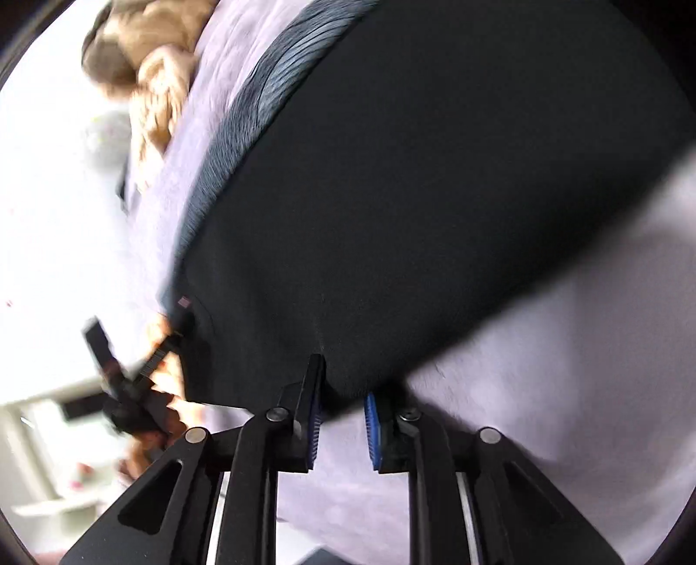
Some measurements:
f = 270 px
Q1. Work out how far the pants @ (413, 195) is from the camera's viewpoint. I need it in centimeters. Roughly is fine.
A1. That's 9 centimeters.

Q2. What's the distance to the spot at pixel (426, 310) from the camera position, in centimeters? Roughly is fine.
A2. Depth: 9 centimeters.

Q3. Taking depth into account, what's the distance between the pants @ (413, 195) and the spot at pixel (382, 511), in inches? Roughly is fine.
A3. Estimated: 7 inches.

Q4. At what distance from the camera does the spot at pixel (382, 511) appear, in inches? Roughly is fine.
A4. The spot at pixel (382, 511) sits about 5 inches away.

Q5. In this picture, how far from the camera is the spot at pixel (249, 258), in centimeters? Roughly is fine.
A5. Maybe 17 centimeters.

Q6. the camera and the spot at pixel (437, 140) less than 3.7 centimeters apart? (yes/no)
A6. no

